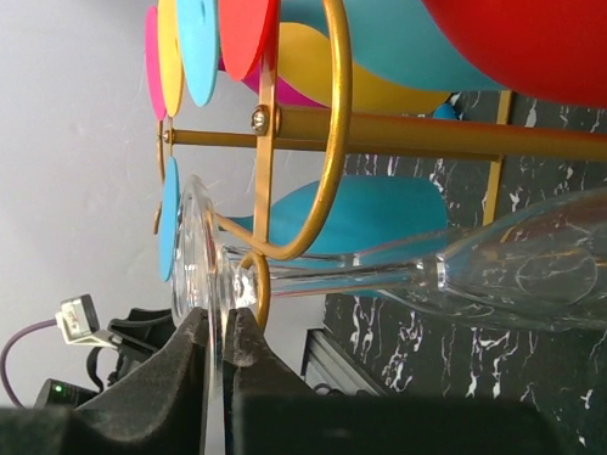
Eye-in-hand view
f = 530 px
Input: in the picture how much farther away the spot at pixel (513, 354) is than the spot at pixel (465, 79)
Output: 0.263 m
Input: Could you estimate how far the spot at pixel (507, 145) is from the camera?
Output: 0.191 m
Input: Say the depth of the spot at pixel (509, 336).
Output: 0.519 m
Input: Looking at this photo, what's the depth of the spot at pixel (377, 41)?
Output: 0.239 m
